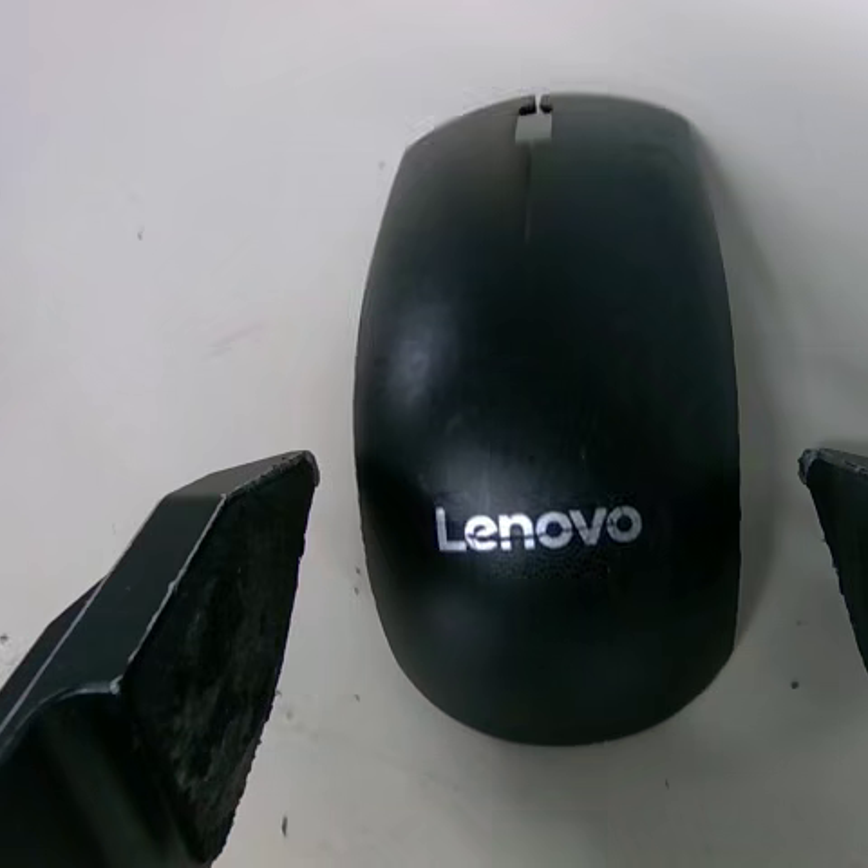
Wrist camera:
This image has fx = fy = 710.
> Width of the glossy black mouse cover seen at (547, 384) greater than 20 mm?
Yes.
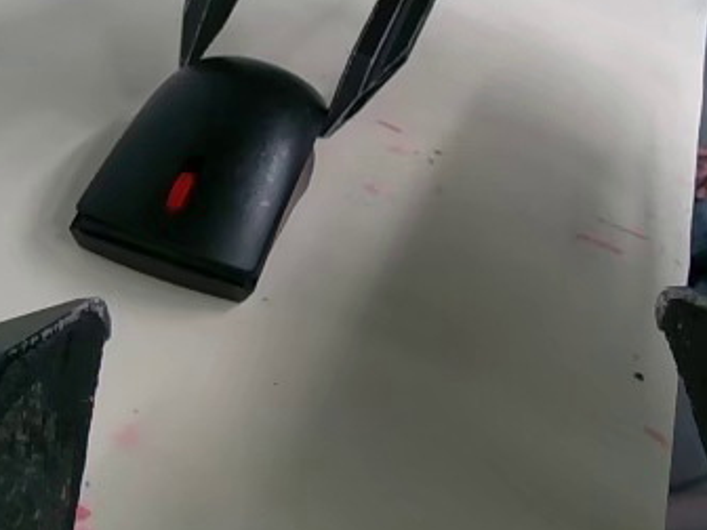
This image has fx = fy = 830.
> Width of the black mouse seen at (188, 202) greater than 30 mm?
Yes.
